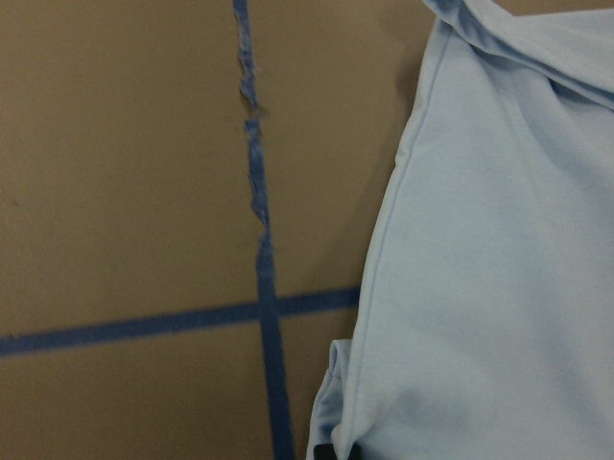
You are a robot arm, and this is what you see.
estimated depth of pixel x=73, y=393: 0.211 m
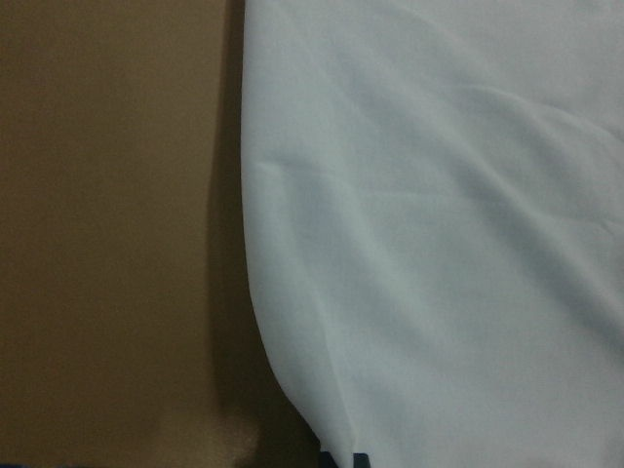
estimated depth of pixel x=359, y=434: 0.172 m
